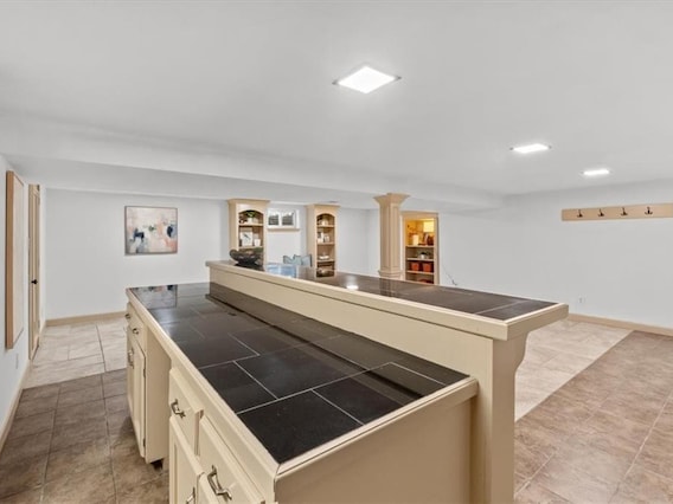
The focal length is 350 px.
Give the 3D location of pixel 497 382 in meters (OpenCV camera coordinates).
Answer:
(0.48, 0.40, 1.07)

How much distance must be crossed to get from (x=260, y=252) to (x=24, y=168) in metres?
2.08

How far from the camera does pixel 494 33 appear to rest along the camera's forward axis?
1.50 metres

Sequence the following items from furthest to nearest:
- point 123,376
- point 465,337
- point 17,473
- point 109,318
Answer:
point 109,318 > point 123,376 > point 17,473 > point 465,337

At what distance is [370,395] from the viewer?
949 mm

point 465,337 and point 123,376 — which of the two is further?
point 123,376

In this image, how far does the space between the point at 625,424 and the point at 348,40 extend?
126 inches

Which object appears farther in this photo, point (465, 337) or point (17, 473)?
point (17, 473)

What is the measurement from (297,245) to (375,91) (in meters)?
5.45

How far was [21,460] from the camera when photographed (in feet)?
6.63

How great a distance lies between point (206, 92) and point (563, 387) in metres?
3.78

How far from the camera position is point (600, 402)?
2.97 m

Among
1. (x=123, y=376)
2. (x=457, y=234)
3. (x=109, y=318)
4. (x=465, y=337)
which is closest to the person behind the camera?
(x=465, y=337)

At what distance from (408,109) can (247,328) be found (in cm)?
175

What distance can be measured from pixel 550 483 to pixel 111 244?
19.8 ft

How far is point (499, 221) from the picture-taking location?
6.90m

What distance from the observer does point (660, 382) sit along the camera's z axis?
3.42m

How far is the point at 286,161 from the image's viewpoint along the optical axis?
12.0 feet

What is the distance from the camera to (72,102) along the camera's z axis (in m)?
2.11

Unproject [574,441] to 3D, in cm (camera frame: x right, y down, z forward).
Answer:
(159, 127, 240)

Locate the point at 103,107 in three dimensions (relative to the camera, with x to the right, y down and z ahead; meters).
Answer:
(-1.51, -0.94, 2.19)

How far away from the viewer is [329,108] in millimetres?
2303

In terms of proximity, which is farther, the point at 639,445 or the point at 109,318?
the point at 109,318
